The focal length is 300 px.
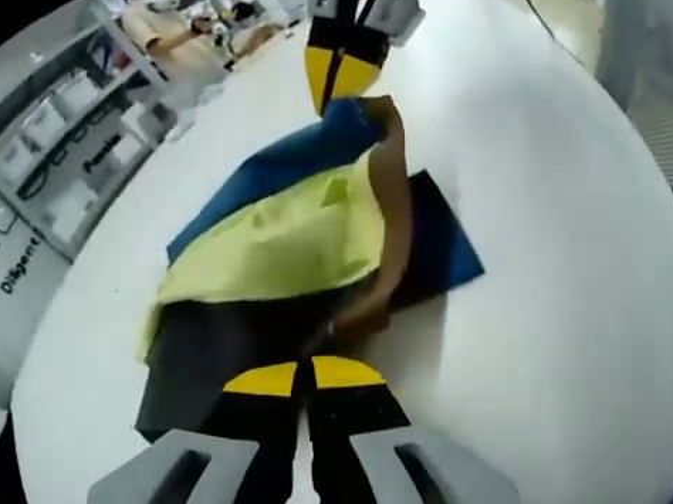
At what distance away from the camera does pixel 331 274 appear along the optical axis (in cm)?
15.6

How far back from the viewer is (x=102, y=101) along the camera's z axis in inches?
74.30

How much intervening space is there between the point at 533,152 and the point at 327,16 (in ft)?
0.546

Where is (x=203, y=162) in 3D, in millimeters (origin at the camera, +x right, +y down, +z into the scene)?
(-240, -161, 493)

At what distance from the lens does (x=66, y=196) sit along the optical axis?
1.462m

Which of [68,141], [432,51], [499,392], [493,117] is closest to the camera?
[499,392]

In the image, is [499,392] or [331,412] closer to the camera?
[331,412]

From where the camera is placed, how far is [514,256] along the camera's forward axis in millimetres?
144

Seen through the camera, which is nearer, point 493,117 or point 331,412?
point 331,412

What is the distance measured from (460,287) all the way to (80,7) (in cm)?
341.3

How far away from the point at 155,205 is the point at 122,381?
14.77 inches

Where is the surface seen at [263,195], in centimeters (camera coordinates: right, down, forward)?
(-5.3, -4.1, 21.2)

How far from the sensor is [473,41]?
0.297 metres

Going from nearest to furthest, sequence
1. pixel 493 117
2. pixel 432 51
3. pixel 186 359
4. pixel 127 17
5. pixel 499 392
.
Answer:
pixel 499 392
pixel 186 359
pixel 493 117
pixel 432 51
pixel 127 17

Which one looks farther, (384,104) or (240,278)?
(384,104)

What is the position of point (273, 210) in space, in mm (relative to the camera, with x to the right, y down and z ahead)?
(-41, -27, 193)

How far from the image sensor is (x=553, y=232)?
13.7 centimetres

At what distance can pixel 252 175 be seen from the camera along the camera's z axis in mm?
215

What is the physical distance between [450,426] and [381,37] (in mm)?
212

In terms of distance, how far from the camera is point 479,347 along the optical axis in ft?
0.423

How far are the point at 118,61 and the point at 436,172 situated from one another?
300.2 cm

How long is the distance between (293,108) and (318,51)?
0.944 ft

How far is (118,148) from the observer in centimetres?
172.3
